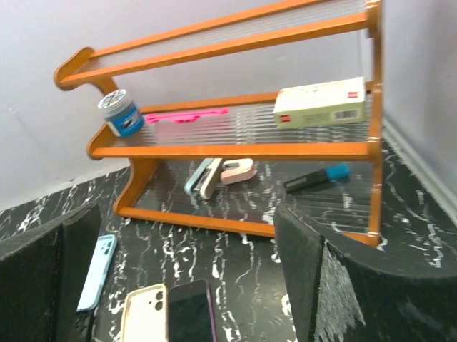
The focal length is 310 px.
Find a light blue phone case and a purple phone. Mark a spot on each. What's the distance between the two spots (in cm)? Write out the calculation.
Light blue phone case: at (106, 244), depth ≈ 62.8 cm
Purple phone: at (191, 328), depth ≈ 44.6 cm
Gap in the image plane ≈ 19.7 cm
Depth gap = 62.8 - 44.6 = 18.2 cm
Total distance = sqrt(gap in the image plane^2 + depth gap^2) = sqrt(19.7^2 + 18.2^2) = 26.8 cm
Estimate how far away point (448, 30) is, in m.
0.37
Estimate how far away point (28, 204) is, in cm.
86.8
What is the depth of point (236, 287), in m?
0.47
